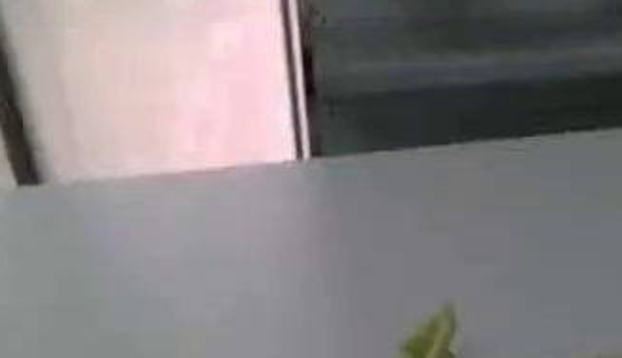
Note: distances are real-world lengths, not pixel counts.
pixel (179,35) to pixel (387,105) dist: 53 centimeters
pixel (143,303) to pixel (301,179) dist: 17 centimeters
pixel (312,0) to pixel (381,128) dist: 31 centimeters
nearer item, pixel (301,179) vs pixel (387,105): Pixel (301,179)
